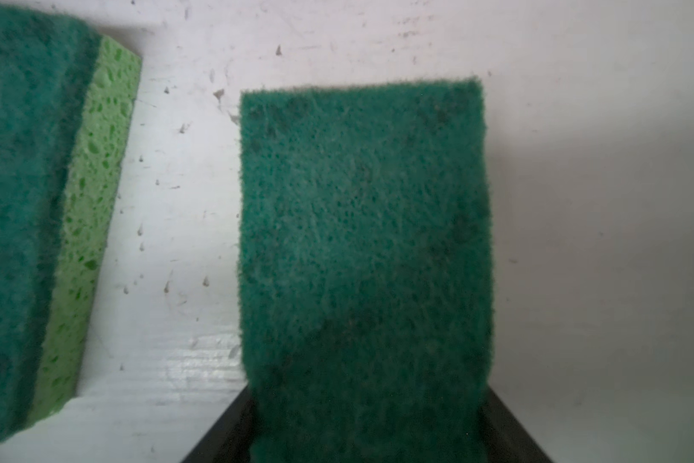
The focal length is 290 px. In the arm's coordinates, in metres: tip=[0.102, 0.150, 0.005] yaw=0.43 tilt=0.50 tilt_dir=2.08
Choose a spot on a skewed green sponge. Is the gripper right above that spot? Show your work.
Skewed green sponge: pixel (48, 78)
Spot straight below the gripper: (364, 378)
Error right in the image ≈ -0.088 m
Error up in the image ≈ 0.087 m
Image right, in the arm's axes = (cos(yaw), sin(yaw)) = (cos(0.43), sin(0.43)) = (0.909, 0.417)
Image up, in the arm's axes = (-sin(yaw), cos(yaw)) = (-0.417, 0.909)
Move = error right * image right + error up * image up = -0.088 * (0.909, 0.417) + 0.087 * (-0.417, 0.909) = (-0.116, 0.042) m
Target = tip + move = (0.102, 0.150) + (-0.116, 0.042) = (-0.014, 0.192) m
Distance to move = sqrt((-0.116)^2 + 0.042^2) = 0.123 m
Lined up (within 0.02 m)? 0.123 >= 0.02, so no
